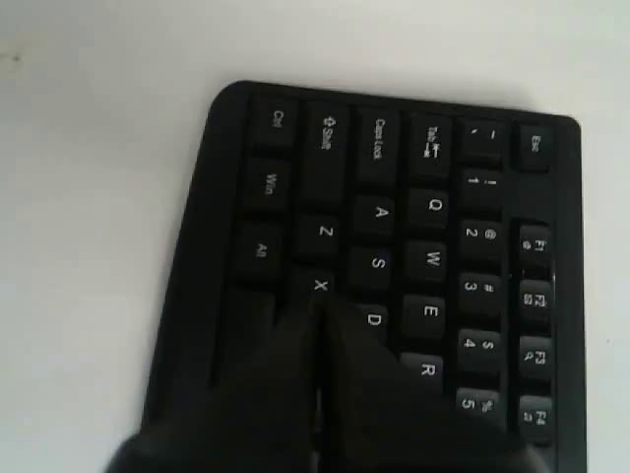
How far laterally do the gripper fingers have to travel to be aligned with the keyboard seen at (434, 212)?
1) 41 mm to the right 2) 41 mm to the left
Answer: 1
